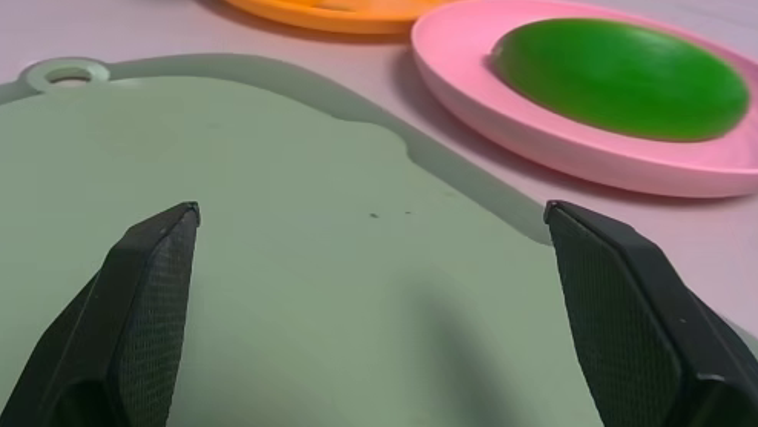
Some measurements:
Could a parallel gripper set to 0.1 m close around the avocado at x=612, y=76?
yes
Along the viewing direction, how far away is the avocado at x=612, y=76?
278 mm.
